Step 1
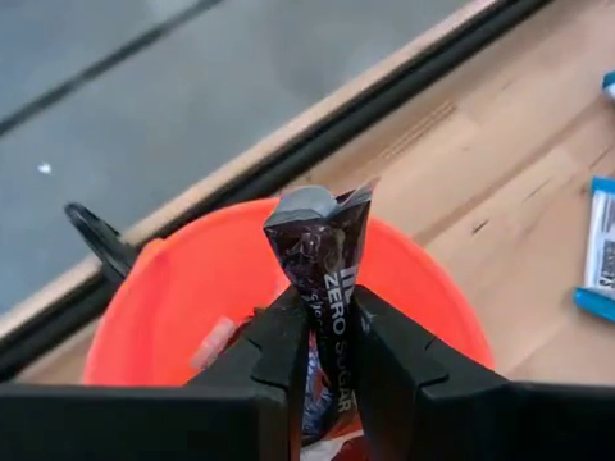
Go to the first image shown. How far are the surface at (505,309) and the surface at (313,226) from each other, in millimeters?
About 219 millimetres, straight-line.

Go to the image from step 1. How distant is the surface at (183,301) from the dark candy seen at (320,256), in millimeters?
Roughly 124 millimetres in a straight line.

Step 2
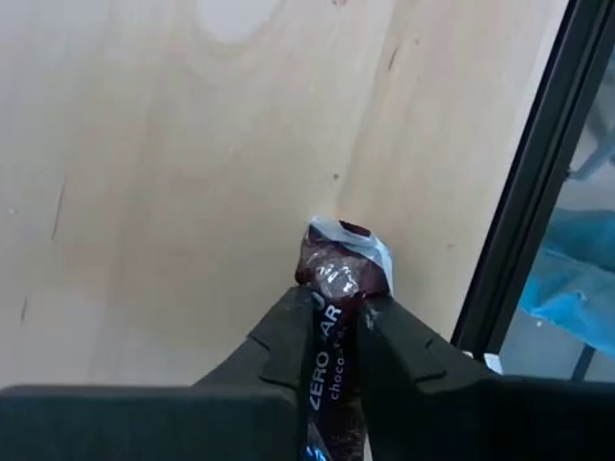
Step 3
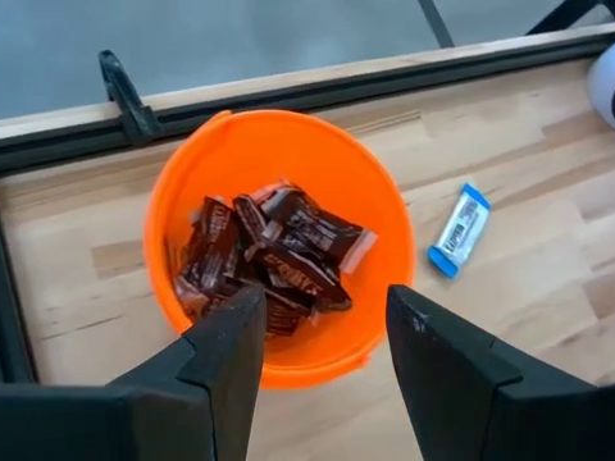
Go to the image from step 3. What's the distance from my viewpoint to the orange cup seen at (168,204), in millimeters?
Roughly 225 millimetres.

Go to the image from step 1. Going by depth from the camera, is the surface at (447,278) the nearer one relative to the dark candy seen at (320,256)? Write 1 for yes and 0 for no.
0

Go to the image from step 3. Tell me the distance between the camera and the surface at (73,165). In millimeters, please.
Maybe 309 millimetres.

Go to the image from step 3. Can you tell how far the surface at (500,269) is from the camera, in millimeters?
Approximately 398 millimetres.

